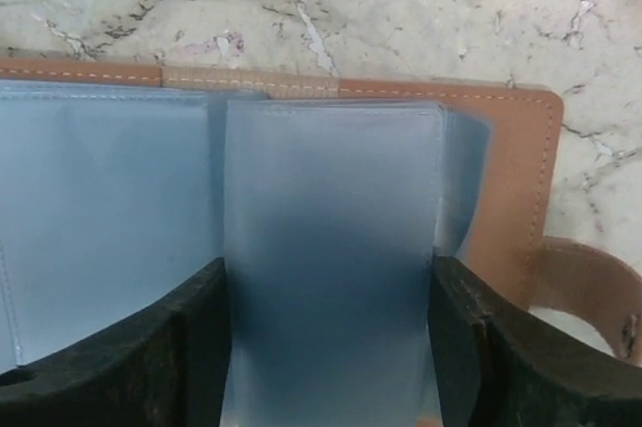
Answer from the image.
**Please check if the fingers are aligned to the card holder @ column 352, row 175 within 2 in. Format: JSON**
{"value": true}

